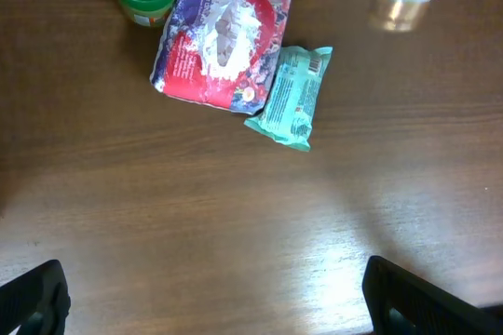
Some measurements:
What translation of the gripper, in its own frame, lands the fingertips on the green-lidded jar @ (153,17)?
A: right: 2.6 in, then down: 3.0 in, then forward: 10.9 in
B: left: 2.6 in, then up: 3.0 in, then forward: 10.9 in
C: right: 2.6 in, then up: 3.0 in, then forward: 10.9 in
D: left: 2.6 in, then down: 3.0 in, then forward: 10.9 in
B
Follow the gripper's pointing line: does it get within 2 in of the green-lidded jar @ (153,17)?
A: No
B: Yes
A
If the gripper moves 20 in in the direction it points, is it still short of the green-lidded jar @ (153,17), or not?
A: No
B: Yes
A
